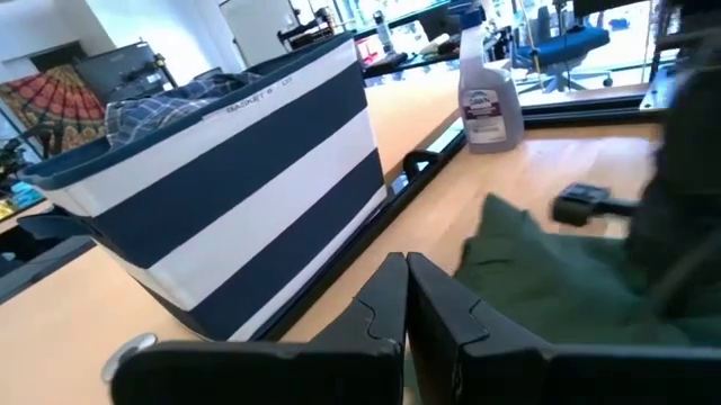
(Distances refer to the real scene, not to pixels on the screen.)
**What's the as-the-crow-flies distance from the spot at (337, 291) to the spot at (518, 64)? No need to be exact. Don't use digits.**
Two hundred fifty-two centimetres.

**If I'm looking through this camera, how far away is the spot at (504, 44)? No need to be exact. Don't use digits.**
One hundred ninety-three centimetres.

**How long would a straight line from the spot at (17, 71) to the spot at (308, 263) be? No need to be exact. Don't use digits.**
Four hundred ninety-six centimetres.

